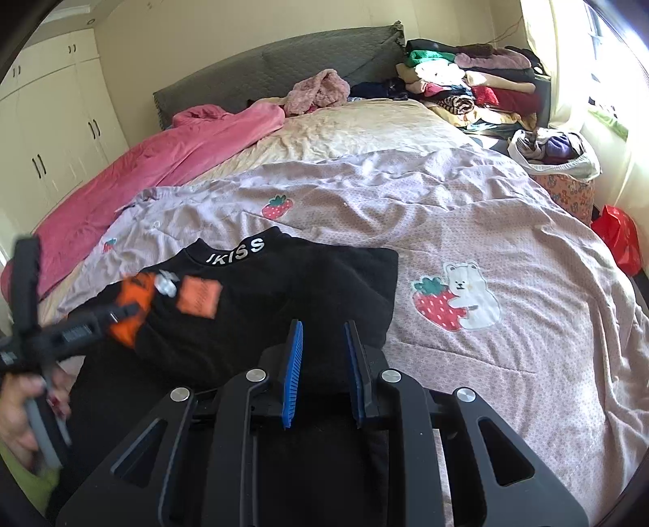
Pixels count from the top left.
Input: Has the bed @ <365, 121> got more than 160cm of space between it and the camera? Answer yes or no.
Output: no
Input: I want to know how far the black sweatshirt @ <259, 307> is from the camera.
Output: 25.5cm
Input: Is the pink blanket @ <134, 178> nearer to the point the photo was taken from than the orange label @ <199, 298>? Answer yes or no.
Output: no
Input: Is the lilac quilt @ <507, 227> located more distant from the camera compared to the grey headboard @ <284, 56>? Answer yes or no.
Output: no
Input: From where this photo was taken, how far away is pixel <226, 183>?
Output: 54.0cm
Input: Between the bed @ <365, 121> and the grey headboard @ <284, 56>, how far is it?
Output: 123.3cm
